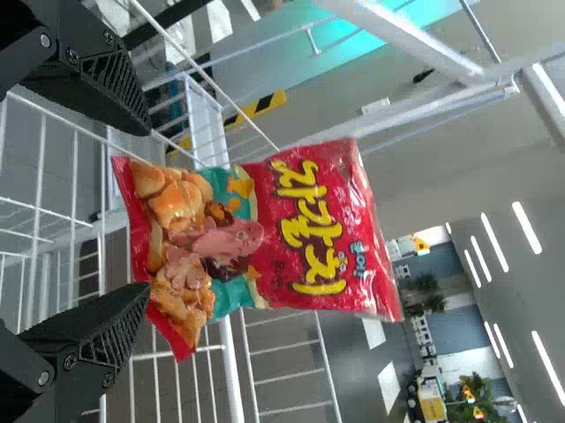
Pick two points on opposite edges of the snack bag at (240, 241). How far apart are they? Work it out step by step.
Real span ≈ 20.6 cm
Edges: (132, 261), (376, 217)
Apparent span = √((376 - 132)² + (261 - 217)²) = 248 px
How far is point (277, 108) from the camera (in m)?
1.694
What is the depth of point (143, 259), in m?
0.270
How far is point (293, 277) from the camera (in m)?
0.266
